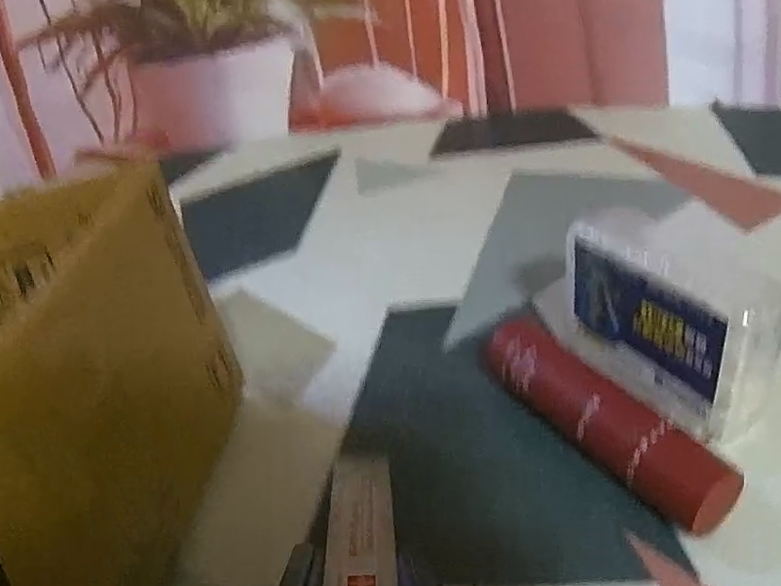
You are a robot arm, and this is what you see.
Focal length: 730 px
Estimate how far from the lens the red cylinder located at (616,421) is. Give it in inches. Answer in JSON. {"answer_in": 8.4}
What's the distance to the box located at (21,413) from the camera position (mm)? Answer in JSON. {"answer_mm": 164}
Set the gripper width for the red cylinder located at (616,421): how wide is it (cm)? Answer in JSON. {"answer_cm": 2.3}
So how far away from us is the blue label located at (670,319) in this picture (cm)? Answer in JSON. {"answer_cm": 21.1}
